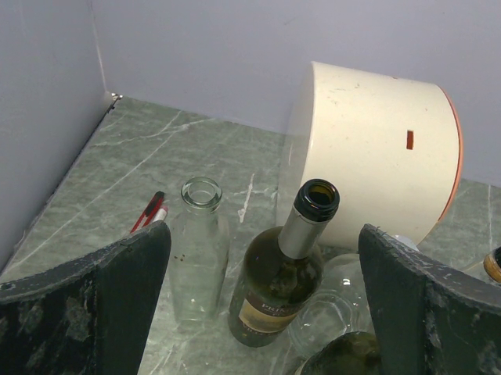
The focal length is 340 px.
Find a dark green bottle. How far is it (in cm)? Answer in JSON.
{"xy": [279, 280], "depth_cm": 28.5}
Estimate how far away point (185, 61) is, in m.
0.59
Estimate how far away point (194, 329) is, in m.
0.43
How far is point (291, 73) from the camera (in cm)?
58.5
